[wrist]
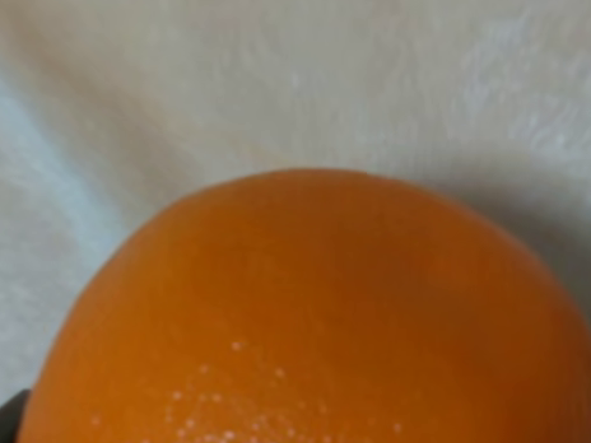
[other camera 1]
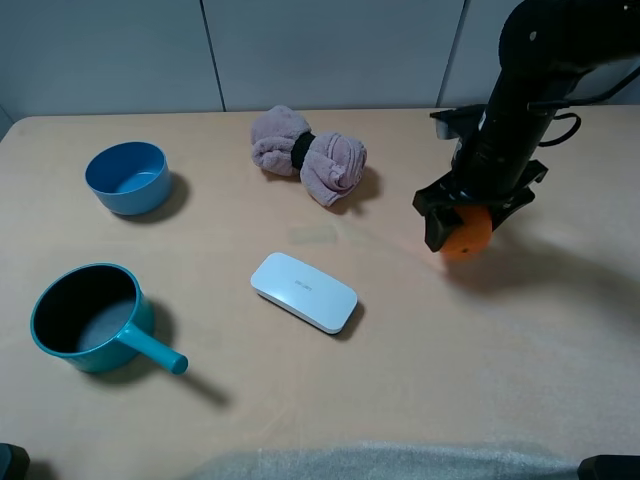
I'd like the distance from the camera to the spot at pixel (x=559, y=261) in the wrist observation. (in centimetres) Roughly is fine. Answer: ~17 centimetres
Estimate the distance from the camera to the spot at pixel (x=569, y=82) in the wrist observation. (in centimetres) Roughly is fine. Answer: ~16 centimetres
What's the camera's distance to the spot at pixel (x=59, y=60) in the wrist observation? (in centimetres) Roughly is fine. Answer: ~16 centimetres
